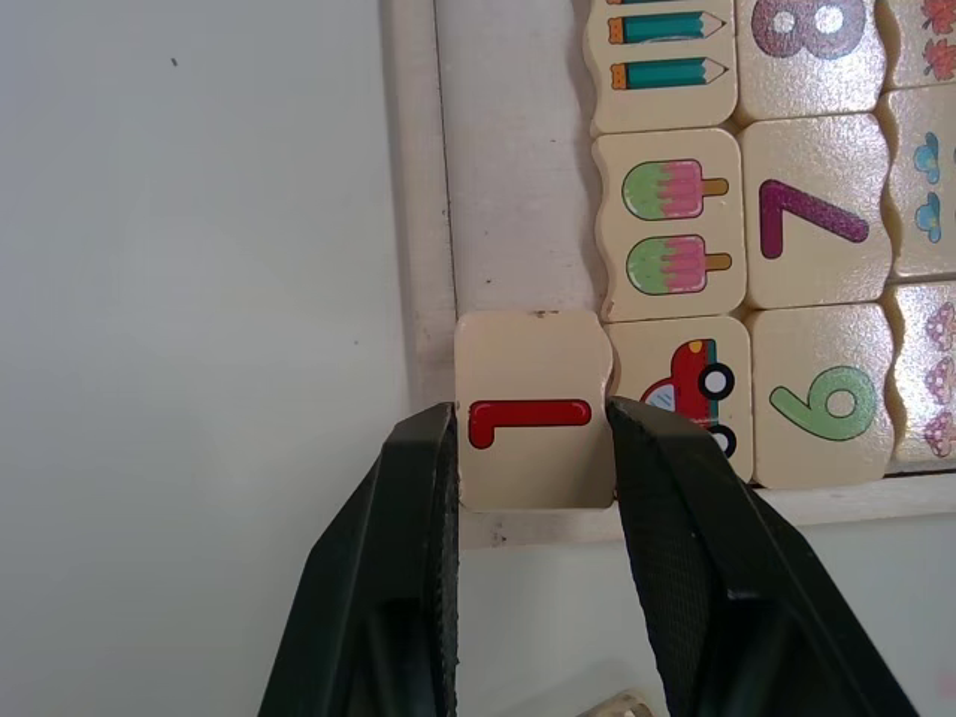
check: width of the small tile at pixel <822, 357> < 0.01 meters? no
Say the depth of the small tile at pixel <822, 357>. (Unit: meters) 0.114 meters
